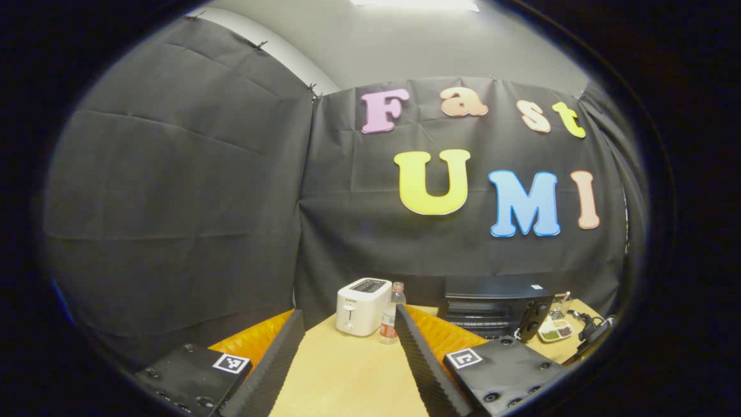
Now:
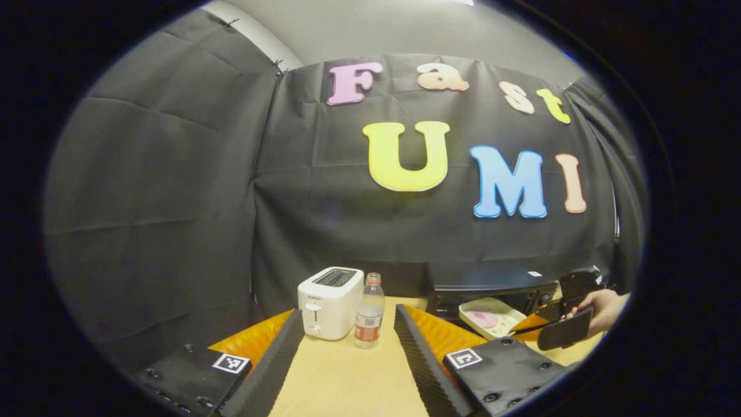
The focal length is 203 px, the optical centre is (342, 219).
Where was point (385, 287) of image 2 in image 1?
[408, 295]
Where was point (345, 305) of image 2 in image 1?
[375, 307]
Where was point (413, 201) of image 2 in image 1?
[437, 222]
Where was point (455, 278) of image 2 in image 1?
[465, 289]
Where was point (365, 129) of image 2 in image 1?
[396, 158]
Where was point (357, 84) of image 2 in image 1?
[387, 113]
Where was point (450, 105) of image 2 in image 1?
[471, 131]
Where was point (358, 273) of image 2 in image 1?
[387, 283]
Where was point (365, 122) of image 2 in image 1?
[395, 150]
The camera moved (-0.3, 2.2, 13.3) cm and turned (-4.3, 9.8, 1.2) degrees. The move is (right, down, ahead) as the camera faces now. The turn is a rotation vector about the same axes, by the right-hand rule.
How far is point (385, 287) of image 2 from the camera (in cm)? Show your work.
In image 1: (408, 295)
Lens distortion: too large to triangulate
Estimated depth ~ 76.7 cm
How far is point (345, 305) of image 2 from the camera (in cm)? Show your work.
In image 1: (375, 307)
Lens distortion: too large to triangulate
Estimated depth ~ 47.0 cm
